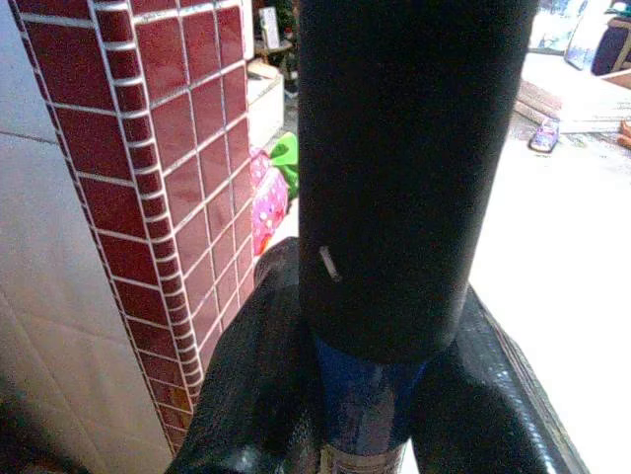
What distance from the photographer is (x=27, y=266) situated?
365 mm

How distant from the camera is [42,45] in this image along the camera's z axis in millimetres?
215

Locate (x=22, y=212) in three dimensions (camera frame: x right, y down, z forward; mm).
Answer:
(-231, -14, 317)

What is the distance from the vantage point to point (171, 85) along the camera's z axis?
0.251m

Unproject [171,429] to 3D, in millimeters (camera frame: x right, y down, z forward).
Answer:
(-168, 232, 469)

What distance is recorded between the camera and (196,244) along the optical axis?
32.9 cm

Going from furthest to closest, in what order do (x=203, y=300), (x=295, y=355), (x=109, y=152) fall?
(x=203, y=300)
(x=109, y=152)
(x=295, y=355)

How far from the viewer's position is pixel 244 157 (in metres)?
0.390

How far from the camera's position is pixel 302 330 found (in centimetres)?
6.3

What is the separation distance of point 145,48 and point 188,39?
4.7cm

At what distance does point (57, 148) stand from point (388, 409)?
0.919ft

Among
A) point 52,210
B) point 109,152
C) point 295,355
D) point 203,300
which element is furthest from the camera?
point 203,300

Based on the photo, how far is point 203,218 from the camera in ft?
1.090

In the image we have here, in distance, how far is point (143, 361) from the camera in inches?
15.34

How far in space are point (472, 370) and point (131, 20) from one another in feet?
0.754

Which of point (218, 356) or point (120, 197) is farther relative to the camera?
point (120, 197)

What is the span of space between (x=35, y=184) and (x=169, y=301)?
0.128m

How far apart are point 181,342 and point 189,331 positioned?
12mm

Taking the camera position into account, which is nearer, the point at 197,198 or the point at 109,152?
the point at 109,152

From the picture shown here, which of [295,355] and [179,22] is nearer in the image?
[295,355]

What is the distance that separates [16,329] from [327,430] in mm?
527

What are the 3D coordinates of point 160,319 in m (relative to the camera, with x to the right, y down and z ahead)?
(-0.129, 0.074, 0.336)

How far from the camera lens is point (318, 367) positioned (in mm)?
63
